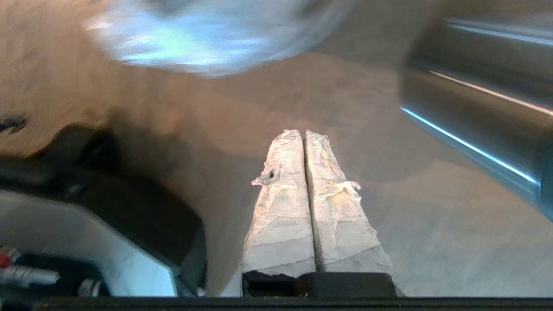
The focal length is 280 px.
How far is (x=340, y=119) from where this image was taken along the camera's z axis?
0.573m

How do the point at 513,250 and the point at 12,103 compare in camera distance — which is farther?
the point at 513,250

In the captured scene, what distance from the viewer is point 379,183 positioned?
0.639 meters

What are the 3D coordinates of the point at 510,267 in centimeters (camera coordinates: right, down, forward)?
(64.1, 30.8, 75.3)

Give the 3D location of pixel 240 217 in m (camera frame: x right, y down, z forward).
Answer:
(-0.089, 0.151, 0.672)

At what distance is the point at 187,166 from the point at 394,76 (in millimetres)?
468

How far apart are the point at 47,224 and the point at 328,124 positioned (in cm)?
48.7

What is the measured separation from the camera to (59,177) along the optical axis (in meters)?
0.386

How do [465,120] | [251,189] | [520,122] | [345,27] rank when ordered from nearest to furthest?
[520,122] → [465,120] → [345,27] → [251,189]

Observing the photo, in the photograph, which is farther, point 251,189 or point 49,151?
point 251,189

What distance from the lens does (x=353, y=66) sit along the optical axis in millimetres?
532

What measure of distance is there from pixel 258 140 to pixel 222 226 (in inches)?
9.78

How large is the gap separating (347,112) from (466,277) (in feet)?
1.990

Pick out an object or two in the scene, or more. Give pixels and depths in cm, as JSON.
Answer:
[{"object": "steel wall", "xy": [475, 104], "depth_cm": 35.7}]

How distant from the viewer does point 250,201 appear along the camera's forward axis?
65.4 centimetres

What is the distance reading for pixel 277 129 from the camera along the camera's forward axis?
0.576 meters

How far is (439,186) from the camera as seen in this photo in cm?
64.8

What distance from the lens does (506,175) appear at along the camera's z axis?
32.7 centimetres
